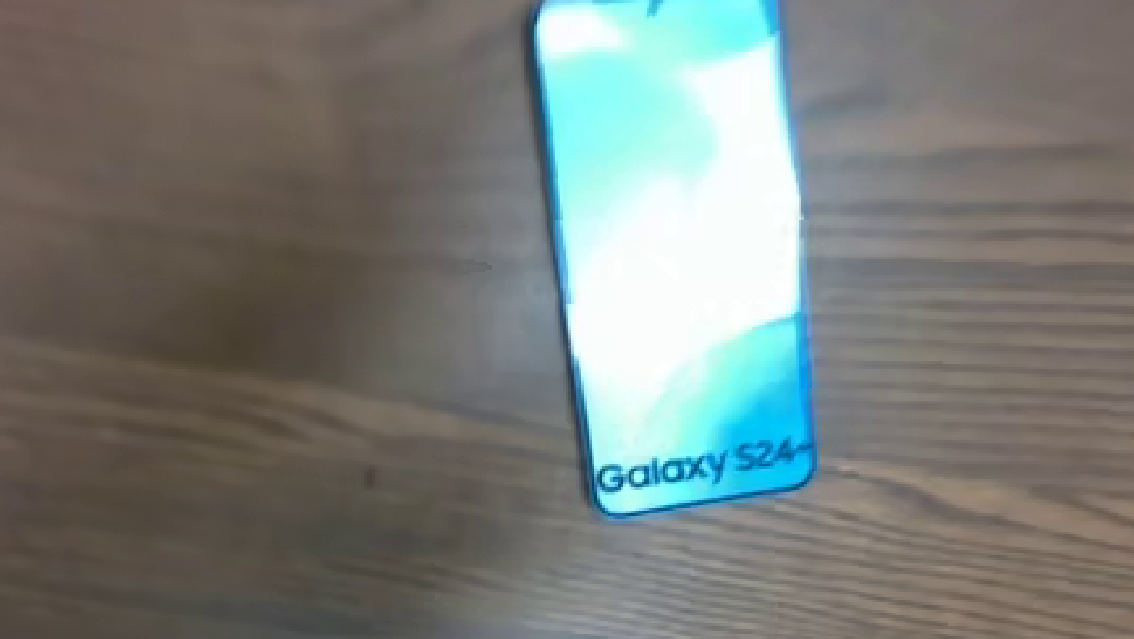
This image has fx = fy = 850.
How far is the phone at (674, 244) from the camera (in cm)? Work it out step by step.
Actual size ≈ 8.1 cm
Edges: (554, 259), (806, 228)
Size in pixels = √((806 − 554)² + (259 − 228)²) = 254 px
Distance = focal length × actual size / size in pixels = 850 × 8.1 / 254 = 27.1 cm
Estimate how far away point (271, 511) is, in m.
0.264
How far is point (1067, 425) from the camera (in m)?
0.302
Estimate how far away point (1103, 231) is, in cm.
29.2
